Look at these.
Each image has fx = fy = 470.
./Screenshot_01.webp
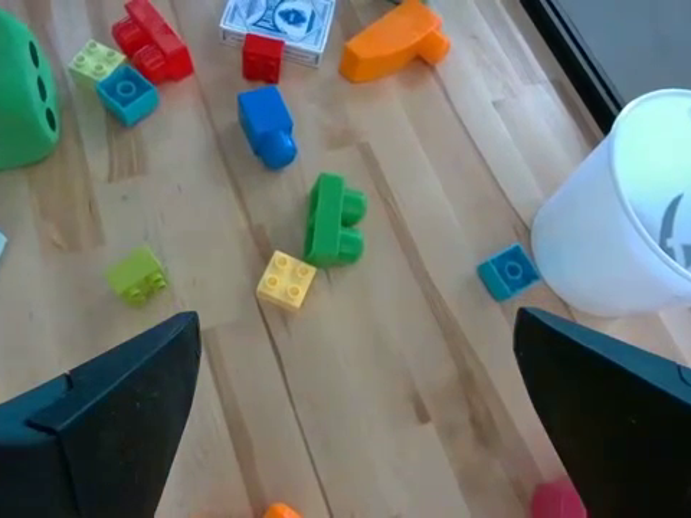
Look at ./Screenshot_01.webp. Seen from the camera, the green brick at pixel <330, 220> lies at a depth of 332 millimetres.
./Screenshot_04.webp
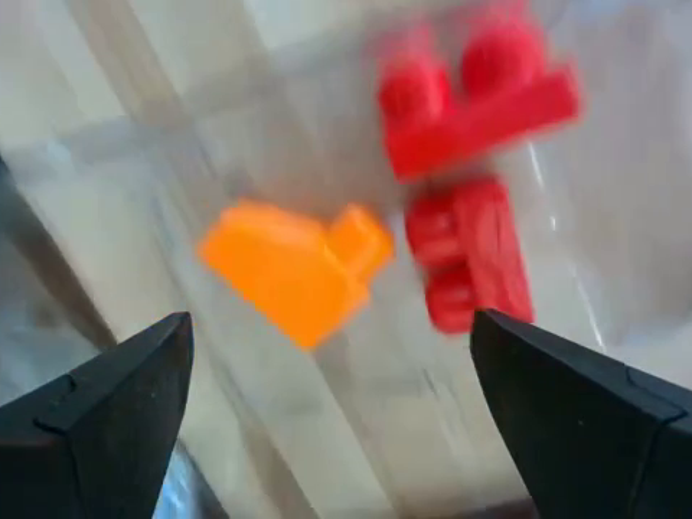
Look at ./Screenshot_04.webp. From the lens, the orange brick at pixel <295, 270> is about 184 millimetres away.
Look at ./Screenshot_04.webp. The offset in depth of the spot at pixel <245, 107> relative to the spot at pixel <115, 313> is -37 millimetres.
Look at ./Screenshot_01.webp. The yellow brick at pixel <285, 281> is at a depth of 322 millimetres.
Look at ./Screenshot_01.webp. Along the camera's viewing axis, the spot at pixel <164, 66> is 366 millimetres out.
